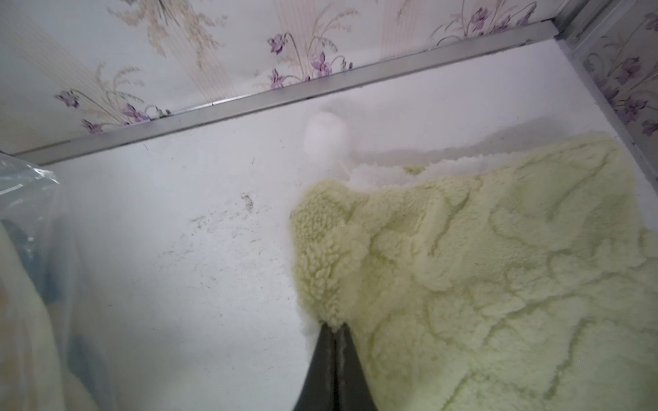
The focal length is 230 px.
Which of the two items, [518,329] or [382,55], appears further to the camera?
[382,55]

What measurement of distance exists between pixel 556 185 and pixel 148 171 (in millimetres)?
369

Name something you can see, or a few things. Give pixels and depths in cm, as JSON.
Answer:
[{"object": "pale green fleece cloth", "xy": [499, 266], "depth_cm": 14.9}]

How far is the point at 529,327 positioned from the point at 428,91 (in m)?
0.215

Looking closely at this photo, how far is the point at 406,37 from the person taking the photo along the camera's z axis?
27.5cm

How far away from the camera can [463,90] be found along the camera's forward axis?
24.7cm

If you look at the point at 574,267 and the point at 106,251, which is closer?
the point at 574,267

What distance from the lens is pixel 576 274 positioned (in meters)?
0.146

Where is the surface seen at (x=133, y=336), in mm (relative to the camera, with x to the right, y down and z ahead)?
(-170, 106, 198)

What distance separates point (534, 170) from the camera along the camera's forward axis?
0.165 metres

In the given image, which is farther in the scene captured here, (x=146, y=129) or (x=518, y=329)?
(x=146, y=129)

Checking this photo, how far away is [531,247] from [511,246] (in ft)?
0.041

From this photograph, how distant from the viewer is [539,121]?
230mm

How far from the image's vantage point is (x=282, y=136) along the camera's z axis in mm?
250

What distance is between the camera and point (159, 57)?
0.237 m

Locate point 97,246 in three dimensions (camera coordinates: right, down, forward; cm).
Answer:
(-23.0, 3.8, 22.6)

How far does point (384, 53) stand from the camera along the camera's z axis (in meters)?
0.287

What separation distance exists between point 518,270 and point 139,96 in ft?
1.303
